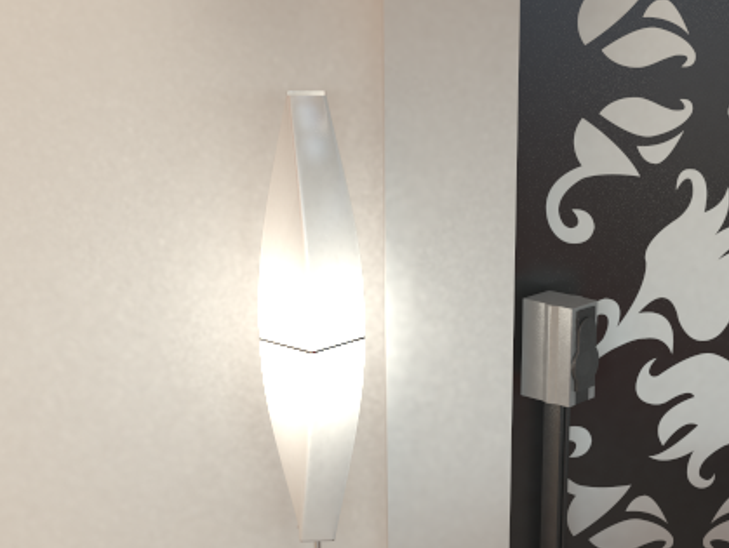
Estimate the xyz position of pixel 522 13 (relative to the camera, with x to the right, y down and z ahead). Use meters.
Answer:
(0.49, -0.80, 4.84)

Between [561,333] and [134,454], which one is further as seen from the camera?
[134,454]

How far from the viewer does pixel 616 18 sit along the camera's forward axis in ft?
15.9

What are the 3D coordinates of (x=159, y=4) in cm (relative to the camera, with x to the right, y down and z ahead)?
(-60, -80, 481)

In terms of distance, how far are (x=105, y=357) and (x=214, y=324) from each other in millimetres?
362

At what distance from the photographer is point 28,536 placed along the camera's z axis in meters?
5.20

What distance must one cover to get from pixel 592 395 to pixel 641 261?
18.7 inches

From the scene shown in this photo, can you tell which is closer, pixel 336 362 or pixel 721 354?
pixel 336 362

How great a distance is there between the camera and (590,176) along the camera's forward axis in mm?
4968

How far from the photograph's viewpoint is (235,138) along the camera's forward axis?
4.91 metres

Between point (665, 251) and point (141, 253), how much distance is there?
1.68 metres

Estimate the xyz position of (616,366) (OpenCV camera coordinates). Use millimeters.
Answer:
(843, 306, 5121)

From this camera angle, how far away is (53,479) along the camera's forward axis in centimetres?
516

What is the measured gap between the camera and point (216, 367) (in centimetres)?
508

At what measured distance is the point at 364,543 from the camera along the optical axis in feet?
17.2

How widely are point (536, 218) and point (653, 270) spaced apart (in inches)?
16.9

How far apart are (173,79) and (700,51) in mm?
1638

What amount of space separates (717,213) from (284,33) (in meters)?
1.49

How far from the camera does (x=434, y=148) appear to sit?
4.73 meters

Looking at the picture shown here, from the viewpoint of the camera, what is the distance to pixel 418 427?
494cm

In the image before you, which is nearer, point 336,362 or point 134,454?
point 336,362
